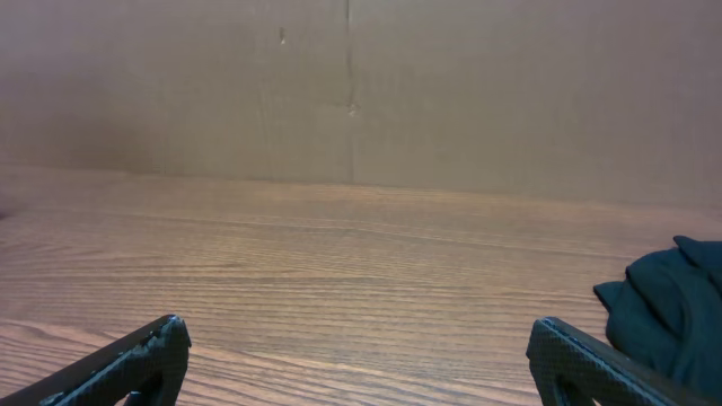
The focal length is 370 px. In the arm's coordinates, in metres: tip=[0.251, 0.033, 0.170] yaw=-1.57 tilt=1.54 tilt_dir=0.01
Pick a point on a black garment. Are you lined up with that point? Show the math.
Black garment: at (662, 305)
Going straight down, the gripper lands: below the image
Offset right in the image ≈ 0.277 m
Offset up in the image ≈ 0.188 m
Image right, in the arm's axes = (cos(yaw), sin(yaw)) = (cos(-1.57), sin(-1.57)) = (0.001, -1.000)
Image up, in the arm's axes = (-sin(yaw), cos(yaw)) = (1.000, 0.001)
Move = offset right · image right + offset up · image up = 0.277 · (0.001, -1.000) + 0.188 · (1.000, 0.001) = (0.188, -0.277) m
New position = tip + move = (0.251, 0.033) + (0.188, -0.277) = (0.439, -0.244) m
Distance to move = √(0.188² + (-0.277)²) = 0.335 m
Lined up (within 0.02 m)? 0.335 ≥ 0.02, so no
